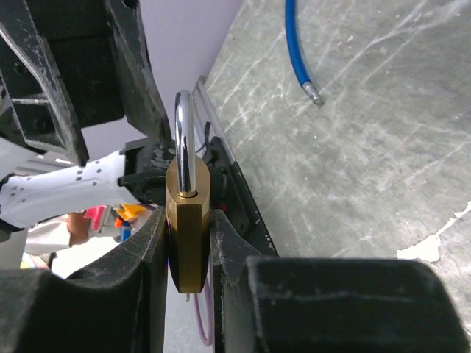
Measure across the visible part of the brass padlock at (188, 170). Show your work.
Actual span ~ 7.6 cm
Endpoints: (188, 93), (188, 293)
Span in pixels = 293 - 93 = 200 px
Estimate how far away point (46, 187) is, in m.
0.43
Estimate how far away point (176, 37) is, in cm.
60.7
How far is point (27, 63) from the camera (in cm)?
14.0
